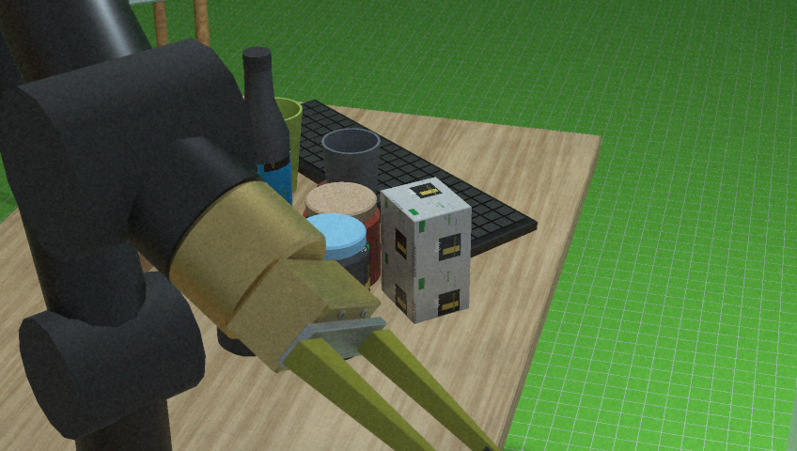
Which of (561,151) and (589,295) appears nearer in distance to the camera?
(561,151)

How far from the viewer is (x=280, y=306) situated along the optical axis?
2.187ft

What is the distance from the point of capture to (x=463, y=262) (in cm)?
139.0

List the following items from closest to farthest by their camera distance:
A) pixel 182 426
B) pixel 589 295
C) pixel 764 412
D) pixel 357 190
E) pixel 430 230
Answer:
pixel 182 426, pixel 430 230, pixel 357 190, pixel 764 412, pixel 589 295

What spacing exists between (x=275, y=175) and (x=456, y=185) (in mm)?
253

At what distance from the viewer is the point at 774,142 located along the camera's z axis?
124.89 inches

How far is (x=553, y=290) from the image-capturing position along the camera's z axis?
1.49m

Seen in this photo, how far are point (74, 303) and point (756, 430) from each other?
5.012 ft

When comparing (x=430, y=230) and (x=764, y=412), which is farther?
(x=764, y=412)

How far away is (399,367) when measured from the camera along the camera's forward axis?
0.73 metres

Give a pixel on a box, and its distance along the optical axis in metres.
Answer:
(425, 249), 1.359 metres

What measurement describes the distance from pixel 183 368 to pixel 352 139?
0.57m

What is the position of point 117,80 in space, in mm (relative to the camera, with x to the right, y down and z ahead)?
(-145, -75, 704)

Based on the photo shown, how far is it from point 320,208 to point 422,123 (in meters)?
0.44

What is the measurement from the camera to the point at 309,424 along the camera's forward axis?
49.35 inches

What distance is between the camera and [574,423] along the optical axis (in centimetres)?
225.7

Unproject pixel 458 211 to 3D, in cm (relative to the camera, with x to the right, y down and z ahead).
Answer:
(5.9, -1.4, 135.7)

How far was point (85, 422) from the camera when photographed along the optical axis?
3.200ft
